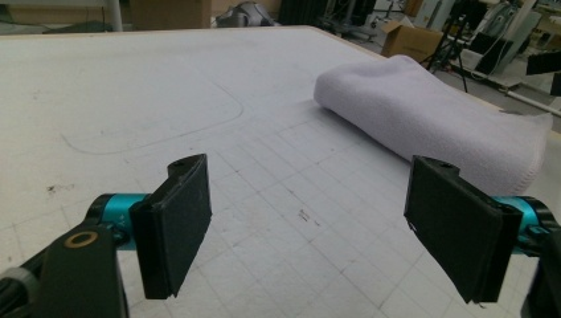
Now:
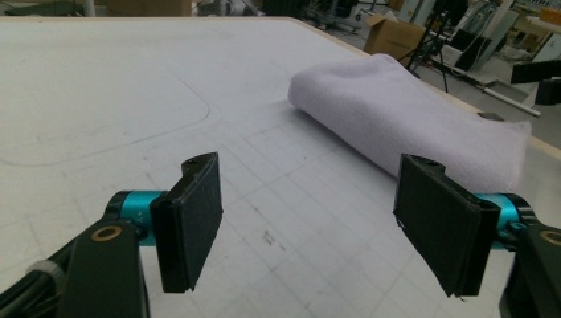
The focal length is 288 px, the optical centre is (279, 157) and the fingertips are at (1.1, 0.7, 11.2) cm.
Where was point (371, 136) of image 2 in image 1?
[394, 127]
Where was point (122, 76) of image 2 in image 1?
[164, 80]
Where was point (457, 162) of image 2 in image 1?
[477, 149]
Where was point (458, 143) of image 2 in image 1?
[478, 132]
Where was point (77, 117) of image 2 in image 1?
[131, 115]
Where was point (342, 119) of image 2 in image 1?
[365, 114]
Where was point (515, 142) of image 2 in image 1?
[536, 132]
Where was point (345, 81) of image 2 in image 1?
[367, 79]
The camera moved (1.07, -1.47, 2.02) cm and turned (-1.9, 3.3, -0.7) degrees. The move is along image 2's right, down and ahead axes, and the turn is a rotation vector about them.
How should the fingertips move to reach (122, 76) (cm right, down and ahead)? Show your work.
Match in image 1: (164, 80)
Lens distortion: small
Without the rotation = (164, 80) rotated by (1.9, -3.3, 0.7) degrees = (144, 66)
Shift in x = 144 − 122 = 22 px
Pixels from centre = 144 − 279 = -135 px
Depth = (focal length × move right − pixels from centre × move ahead) ÷ shift = (288 × 1.07 − (-135) × 2.02) ÷ 22 = (308.16 − (-272.7)) ÷ 22 = 580.86 ÷ 22 = 26.4 cm
Right of the camera ≈ -14.6 cm
Down from the camera ≈ -7.6 cm
Offset = (right, down, depth) − fingertips = (-14.6, -7.6, 26.4) − (1.1, 0.7, 11.2) = (-15.7, -8.3, 15.2) cm
Between the fingers? no
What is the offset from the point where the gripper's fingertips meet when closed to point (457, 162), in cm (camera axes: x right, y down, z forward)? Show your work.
Match in image 1: (477, 149)
Lens distortion: small
Without the rotation = (477, 149) rotated by (1.9, -3.3, 0.7) degrees = (454, 142)
Shift in y = 142 − 162 = -20 px
Pixels from centre = 142 − 157 = -15 px
Depth = (focal length × move down − pixels from centre × move ahead) ÷ shift = (288 × (-1.47) − (-15) × 2.02) ÷ (-20) = (-423.36 − (-30.3)) ÷ (-20) = -393.06 ÷ (-20) = 19.7 cm
Right of the camera = (x − centre x) × depth ÷ focal length = (457 − 279) × 19.7 ÷ 288 = 12.2 cm
Down from the camera = (y − centre y) × depth ÷ focal length = (162 − 157) × 19.7 ÷ 288 = 0.3 cm
Offset = (right, down, depth) − fingertips = (12.2, 0.3, 19.7) − (1.1, 0.7, 11.2) = (11.1, -0.4, 8.5) cm
Between the fingers? no
